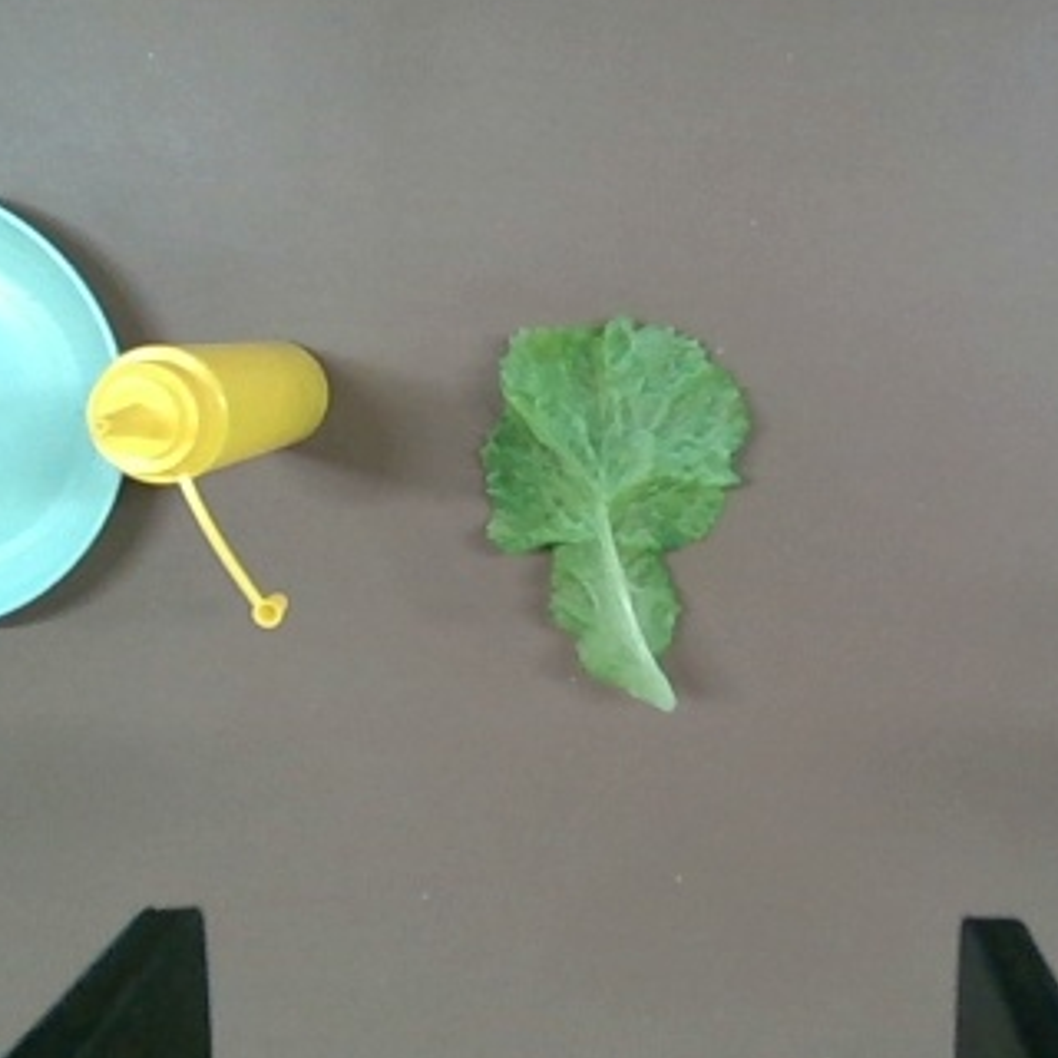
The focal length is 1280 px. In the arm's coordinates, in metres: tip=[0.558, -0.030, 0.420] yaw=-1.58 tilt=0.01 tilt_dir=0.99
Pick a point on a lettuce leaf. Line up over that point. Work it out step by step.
Lettuce leaf: pixel (610, 457)
Spot straight below the gripper: (653, 514)
Gap right in the picture: about -0.018 m
Gap up in the picture: about 0.026 m
Picture right, in the arm's axes = (cos(yaw), sin(yaw)) = (cos(-1.58), sin(-1.58)) = (-0.009, -1.000)
Picture up, in the arm's axes = (-sin(yaw), cos(yaw)) = (1.000, -0.009)
Move = gap right * picture right + gap up * picture up = -0.018 * (-0.009, -1.000) + 0.026 * (1.000, -0.009) = (0.026, 0.018) m
Target = tip + move = (0.558, -0.030) + (0.026, 0.018) = (0.584, -0.012) m
Distance to move = sqrt(0.026^2 + 0.018^2) = 0.032 m
Lined up before moving (within 0.02 m)? 0.032 >= 0.02, so no
